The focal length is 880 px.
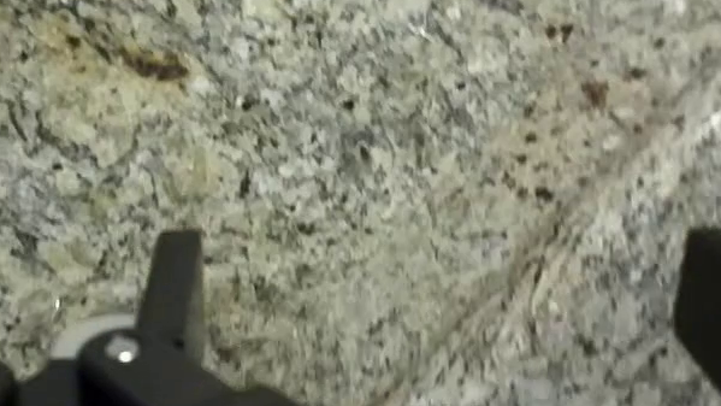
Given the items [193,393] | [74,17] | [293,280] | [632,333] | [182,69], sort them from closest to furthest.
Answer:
1. [193,393]
2. [74,17]
3. [182,69]
4. [632,333]
5. [293,280]

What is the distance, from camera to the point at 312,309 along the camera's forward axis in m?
0.49

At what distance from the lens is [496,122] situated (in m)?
0.49

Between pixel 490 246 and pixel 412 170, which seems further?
pixel 412 170

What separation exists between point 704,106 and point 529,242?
9.8cm

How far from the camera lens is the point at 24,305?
0.41 metres

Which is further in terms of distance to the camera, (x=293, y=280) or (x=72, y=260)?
(x=293, y=280)

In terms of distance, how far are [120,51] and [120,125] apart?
0.115ft

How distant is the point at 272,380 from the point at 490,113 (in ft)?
0.61

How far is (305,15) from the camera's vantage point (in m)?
0.41

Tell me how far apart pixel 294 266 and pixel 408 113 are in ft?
0.33

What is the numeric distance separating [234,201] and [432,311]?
0.11 m

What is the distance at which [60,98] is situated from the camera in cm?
37.4

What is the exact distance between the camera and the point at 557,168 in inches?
17.53

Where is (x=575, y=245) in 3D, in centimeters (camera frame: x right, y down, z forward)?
(9.5, 1.8, 40.2)

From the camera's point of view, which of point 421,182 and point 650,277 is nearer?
point 650,277

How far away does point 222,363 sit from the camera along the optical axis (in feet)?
1.56

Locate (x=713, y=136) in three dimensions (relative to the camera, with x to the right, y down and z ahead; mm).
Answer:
(153, -29, 400)

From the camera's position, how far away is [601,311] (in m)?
0.41

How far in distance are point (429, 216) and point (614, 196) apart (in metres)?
0.11

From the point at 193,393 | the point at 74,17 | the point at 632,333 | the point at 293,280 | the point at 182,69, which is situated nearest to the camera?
the point at 193,393

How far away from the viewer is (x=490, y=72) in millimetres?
471

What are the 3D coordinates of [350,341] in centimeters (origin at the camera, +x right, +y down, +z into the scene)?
(-0.6, 7.2, 46.3)
